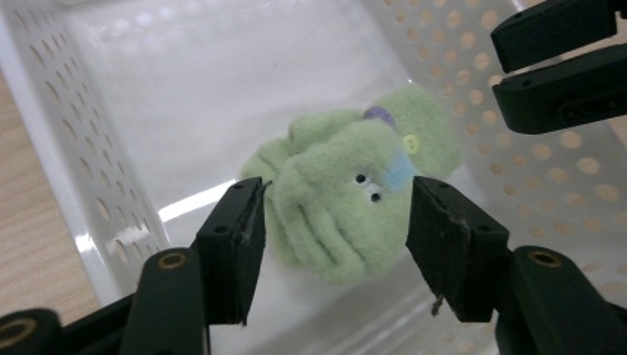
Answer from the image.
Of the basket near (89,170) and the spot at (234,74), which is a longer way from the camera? The spot at (234,74).
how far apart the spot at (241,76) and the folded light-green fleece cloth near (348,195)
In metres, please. About 0.111 metres.
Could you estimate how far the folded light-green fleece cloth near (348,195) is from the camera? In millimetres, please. About 151 millimetres.
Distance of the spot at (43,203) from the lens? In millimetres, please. About 160 millimetres.
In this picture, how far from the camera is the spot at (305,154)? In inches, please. About 5.7 inches.
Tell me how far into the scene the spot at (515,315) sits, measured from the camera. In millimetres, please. About 63 millimetres.
